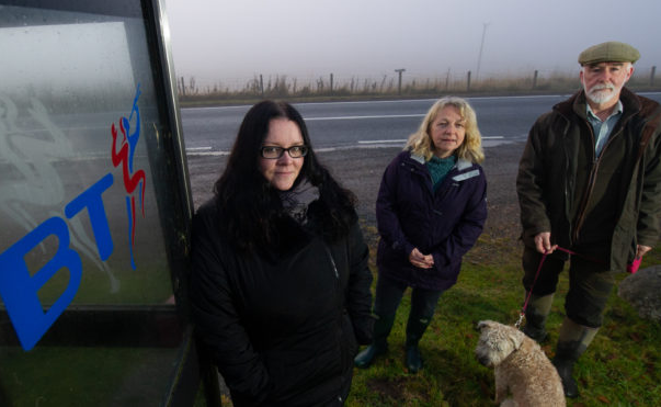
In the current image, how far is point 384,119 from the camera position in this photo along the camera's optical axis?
12.4m

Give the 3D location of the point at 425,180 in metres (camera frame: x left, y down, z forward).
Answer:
(-0.62, -0.15, 2.35)

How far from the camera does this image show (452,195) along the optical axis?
2.34m

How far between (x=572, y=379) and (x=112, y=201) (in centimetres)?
318

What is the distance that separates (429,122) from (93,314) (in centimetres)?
215

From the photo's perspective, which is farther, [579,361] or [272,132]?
[579,361]

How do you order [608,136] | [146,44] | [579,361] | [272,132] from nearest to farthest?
[146,44]
[272,132]
[608,136]
[579,361]

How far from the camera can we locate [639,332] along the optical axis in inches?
122

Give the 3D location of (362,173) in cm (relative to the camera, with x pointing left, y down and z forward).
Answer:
(-60, -56, 682)

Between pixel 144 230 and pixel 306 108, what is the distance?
14.8m

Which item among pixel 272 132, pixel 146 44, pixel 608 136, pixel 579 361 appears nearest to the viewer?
pixel 146 44

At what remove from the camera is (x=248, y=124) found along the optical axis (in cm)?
149

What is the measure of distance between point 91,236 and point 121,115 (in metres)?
0.38

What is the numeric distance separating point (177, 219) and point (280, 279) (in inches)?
18.6

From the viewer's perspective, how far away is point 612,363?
281 centimetres

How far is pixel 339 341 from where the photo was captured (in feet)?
5.56

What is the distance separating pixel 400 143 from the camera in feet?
29.8

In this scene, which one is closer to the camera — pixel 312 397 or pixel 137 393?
pixel 137 393

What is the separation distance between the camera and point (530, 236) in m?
2.62

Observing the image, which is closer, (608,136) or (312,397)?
(312,397)

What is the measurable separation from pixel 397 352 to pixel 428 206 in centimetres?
130

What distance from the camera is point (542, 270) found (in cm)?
273

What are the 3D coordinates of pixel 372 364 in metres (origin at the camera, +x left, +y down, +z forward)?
(-0.32, 1.25, 2.82)
